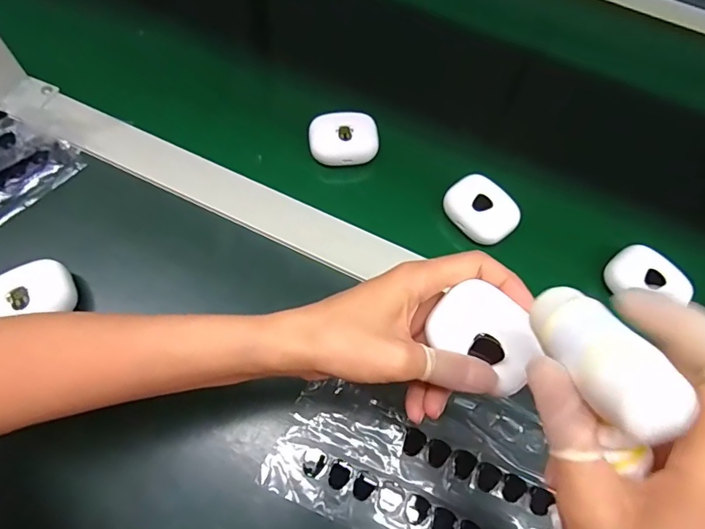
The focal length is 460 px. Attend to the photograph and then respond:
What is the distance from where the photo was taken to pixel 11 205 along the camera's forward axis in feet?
1.220

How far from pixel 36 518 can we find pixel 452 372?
0.286 meters

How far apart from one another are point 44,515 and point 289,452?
0.161 meters

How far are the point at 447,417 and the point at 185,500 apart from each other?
0.593ft

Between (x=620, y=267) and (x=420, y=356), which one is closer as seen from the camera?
(x=420, y=356)

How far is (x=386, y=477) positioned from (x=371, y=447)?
0.81 inches

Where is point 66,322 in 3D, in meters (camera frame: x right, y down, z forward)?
(-0.145, 0.029, 0.234)

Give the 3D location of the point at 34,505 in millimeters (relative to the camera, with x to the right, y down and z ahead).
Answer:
(-209, 159, 304)

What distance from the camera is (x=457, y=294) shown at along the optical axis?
0.778ft

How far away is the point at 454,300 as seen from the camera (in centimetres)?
23.7

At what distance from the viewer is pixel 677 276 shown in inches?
13.97

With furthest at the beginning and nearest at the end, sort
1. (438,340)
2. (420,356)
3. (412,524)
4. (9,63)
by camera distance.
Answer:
(9,63) > (412,524) > (438,340) > (420,356)

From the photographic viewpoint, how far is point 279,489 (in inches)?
11.77

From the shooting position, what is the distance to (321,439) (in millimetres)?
313

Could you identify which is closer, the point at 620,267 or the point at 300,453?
the point at 300,453

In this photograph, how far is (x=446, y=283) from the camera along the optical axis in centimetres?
23.6

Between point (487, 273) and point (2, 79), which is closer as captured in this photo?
point (487, 273)

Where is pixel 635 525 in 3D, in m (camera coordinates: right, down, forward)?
(0.091, 0.084, 0.149)

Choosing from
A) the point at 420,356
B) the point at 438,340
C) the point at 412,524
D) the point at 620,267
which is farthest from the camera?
the point at 620,267

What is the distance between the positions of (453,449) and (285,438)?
0.375 ft

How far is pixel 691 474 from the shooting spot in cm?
14.2

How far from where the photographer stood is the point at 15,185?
373 millimetres

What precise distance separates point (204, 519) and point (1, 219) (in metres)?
0.282
